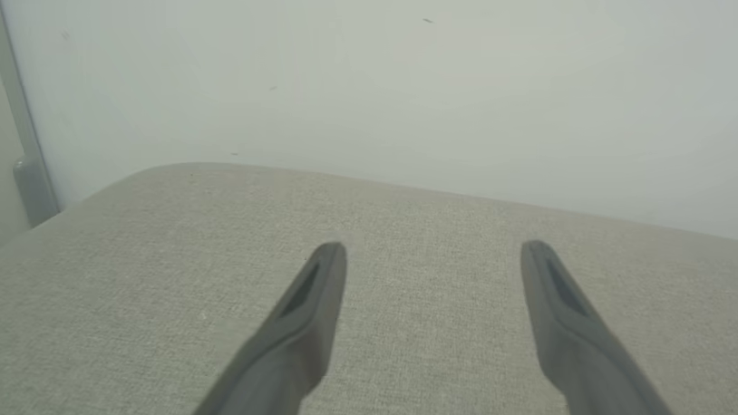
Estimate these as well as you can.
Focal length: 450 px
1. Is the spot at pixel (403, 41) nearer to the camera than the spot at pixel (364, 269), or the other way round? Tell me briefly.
The spot at pixel (364, 269) is nearer the lens.
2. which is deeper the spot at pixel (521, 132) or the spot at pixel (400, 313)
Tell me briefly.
The spot at pixel (521, 132), by depth.
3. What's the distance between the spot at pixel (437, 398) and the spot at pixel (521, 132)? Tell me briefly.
About 46.3 centimetres.
